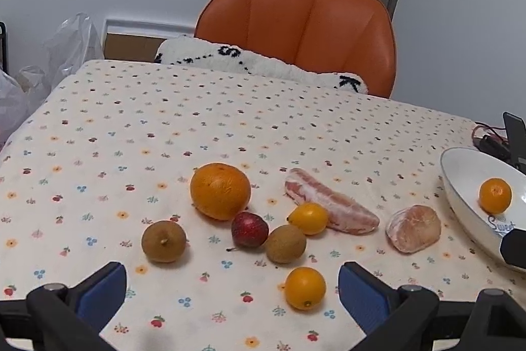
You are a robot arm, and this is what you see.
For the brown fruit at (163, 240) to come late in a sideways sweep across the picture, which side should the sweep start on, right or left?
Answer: right
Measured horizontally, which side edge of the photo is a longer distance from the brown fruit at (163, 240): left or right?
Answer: right
